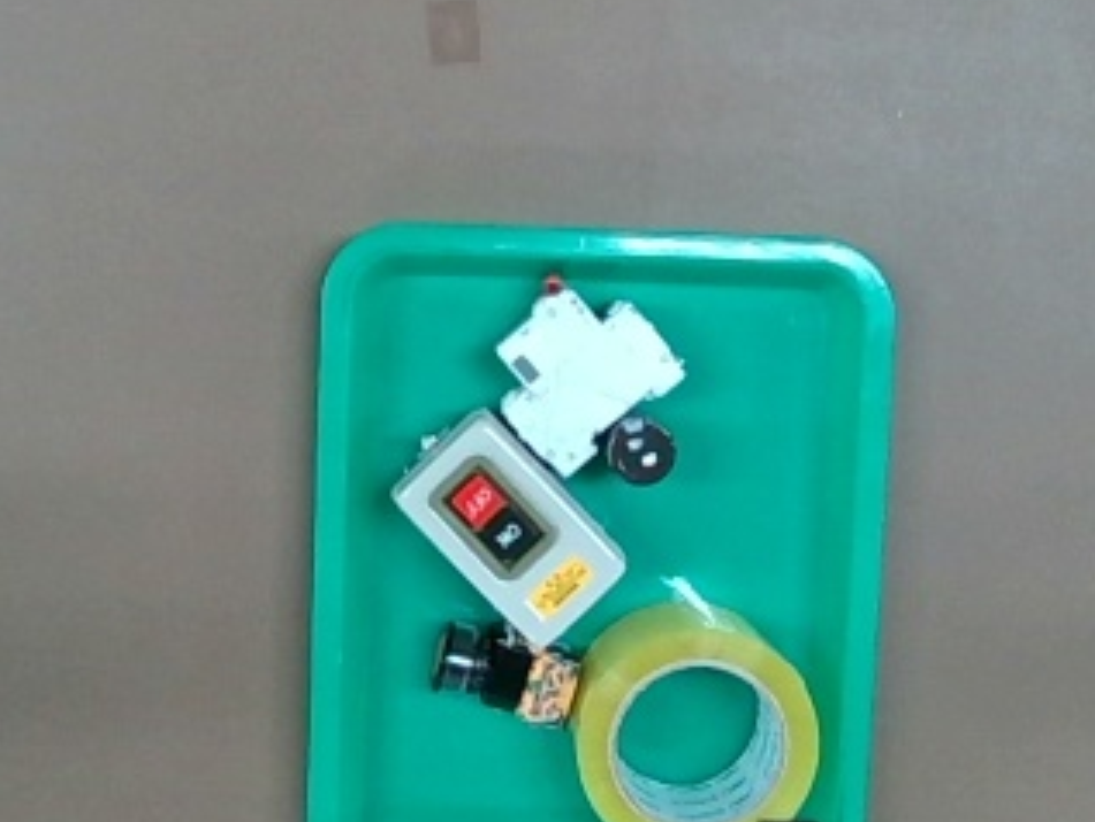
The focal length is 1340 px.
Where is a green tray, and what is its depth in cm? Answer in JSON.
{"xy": [450, 816], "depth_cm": 65.5}
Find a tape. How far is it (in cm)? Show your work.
Pixel: (664, 816)
Opposite edges: (593, 803), (784, 660)
Size in the image = √((784 - 593)² + (803 - 660)²) = 239 px
Real size ≈ 10.8 cm
Distance from the camera = focal length · real size / size in the image = 1340 · 10.8 / 239 = 60.6 cm
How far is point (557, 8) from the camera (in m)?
0.626
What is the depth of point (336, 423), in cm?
61.4
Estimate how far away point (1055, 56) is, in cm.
63.0
